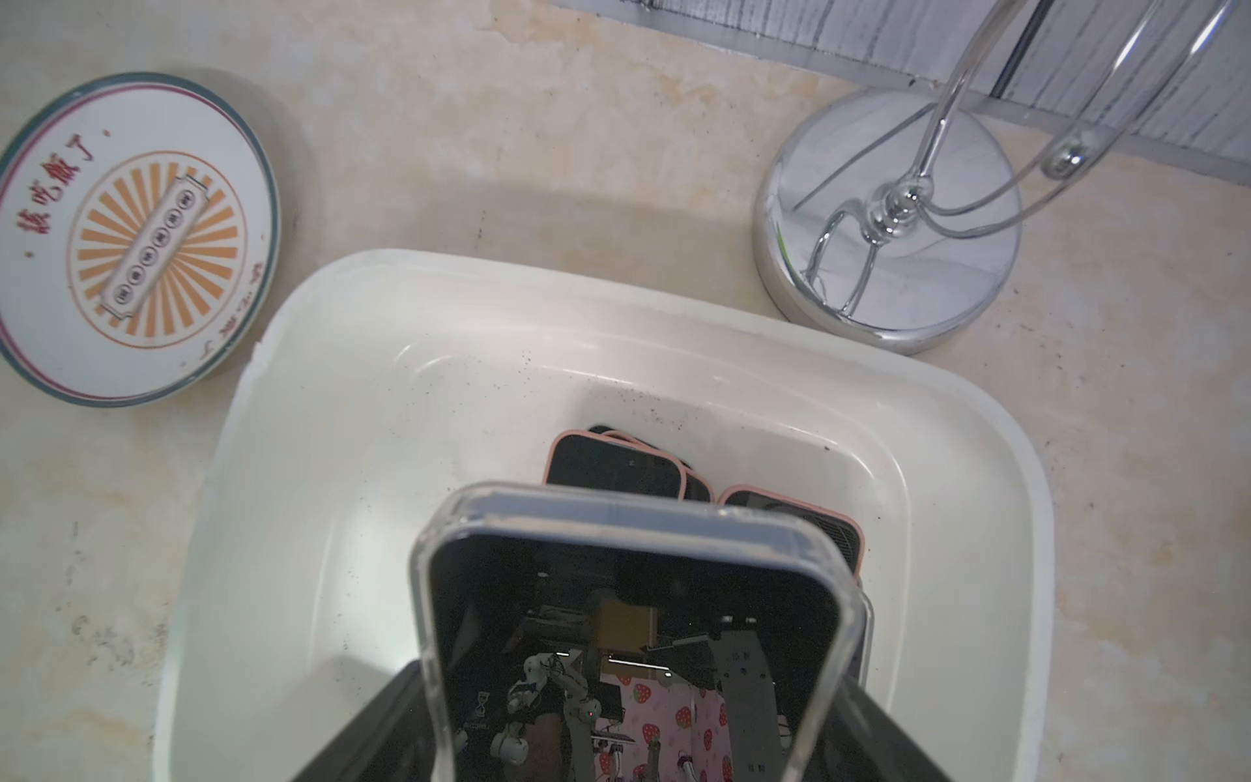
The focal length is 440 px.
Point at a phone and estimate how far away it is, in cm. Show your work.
Pixel: (593, 460)
Opposite edges: (548, 455), (683, 470)
Size in the image = sqrt((683 - 548)^2 + (470 - 455)^2) = 136 px
True size: about 6.9 cm
Distance = focal length * true size / size in the image = 440 * 6.9 / 136 = 22.3 cm
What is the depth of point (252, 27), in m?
0.291
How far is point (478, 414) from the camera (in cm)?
26.4
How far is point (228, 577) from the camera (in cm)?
19.6
